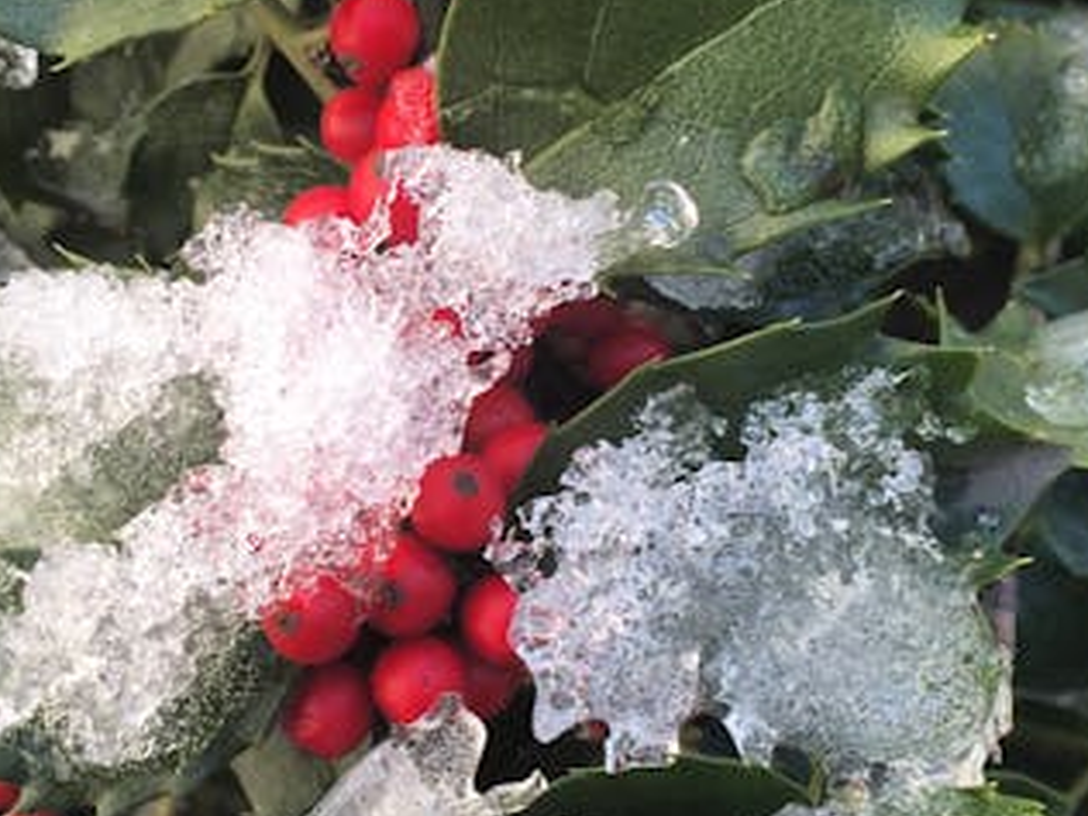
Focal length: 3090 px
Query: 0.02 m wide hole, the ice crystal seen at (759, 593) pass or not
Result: no
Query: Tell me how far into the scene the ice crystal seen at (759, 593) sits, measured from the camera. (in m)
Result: 0.263 m
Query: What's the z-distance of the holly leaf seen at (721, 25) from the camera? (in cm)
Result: 25.3 cm
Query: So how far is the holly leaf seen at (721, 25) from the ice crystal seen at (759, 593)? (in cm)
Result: 4.8 cm
